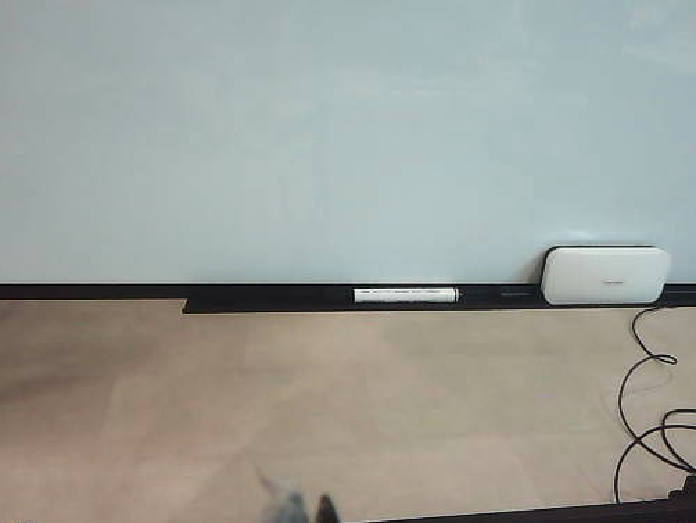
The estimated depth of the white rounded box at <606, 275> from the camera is 63.2 cm.
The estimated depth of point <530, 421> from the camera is 150.7 cm.
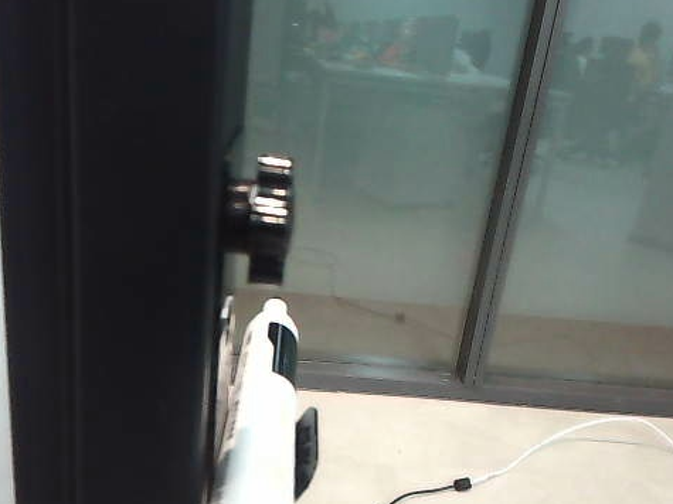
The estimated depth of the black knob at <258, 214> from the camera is 10.2 cm.
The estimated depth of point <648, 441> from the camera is 174.7 cm.
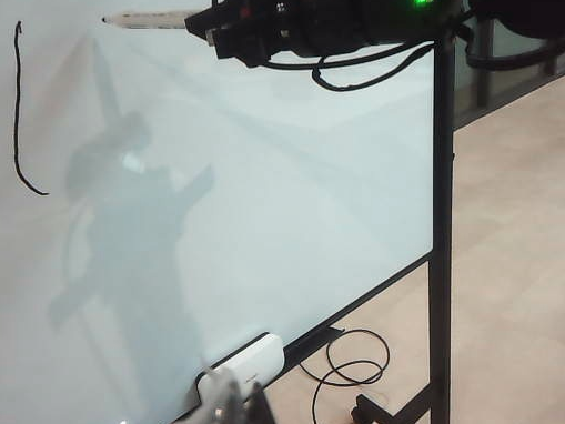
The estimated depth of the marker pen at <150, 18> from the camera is 42.8 cm.
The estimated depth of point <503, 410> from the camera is 141.2 cm.
